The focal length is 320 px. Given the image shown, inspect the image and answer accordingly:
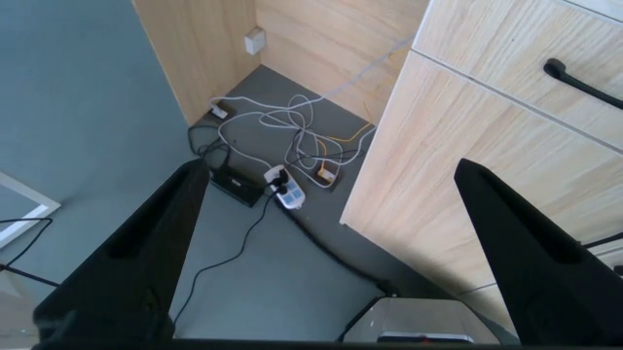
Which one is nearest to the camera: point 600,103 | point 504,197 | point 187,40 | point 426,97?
point 504,197

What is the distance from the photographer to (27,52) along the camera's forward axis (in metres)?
1.366

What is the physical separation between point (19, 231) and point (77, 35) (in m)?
0.921

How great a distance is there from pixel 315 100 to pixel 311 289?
2.391 feet

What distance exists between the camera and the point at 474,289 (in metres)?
0.893

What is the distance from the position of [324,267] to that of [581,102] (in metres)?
0.792

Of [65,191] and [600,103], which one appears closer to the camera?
[600,103]

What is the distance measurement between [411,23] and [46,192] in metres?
1.281

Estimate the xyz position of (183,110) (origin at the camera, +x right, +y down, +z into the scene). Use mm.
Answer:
(-453, -255, 1151)

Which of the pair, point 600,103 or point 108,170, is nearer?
point 600,103

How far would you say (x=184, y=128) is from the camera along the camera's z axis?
1.238 m

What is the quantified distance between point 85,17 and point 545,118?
1.854 meters

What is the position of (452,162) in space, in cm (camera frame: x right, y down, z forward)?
(25.6, -3.5, 58.7)

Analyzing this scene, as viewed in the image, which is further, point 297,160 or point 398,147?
point 297,160

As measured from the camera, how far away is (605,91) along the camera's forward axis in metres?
0.371

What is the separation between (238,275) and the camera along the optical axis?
1.005m

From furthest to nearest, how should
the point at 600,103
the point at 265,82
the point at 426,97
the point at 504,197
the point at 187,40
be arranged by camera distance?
the point at 265,82 > the point at 187,40 > the point at 426,97 > the point at 600,103 > the point at 504,197

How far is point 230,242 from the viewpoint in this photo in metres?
1.049

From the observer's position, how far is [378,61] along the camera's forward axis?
41.64 inches

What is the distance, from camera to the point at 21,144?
1.168 metres

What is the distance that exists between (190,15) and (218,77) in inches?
10.51

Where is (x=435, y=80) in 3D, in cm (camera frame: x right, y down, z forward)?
(18.6, -15.2, 48.2)

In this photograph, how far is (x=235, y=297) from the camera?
0.975 metres
